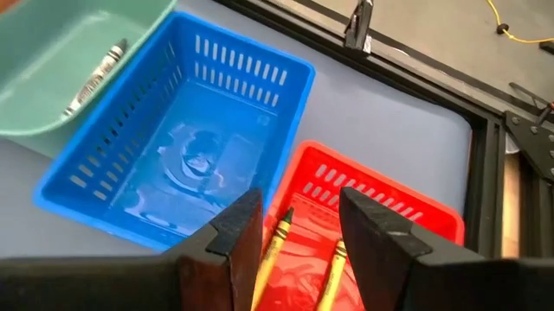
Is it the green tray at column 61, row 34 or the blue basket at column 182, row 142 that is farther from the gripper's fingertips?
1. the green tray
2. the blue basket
1. the green tray
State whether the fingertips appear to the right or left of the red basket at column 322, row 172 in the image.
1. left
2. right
1. left
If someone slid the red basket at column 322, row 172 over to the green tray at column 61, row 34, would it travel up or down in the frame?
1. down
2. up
2. up
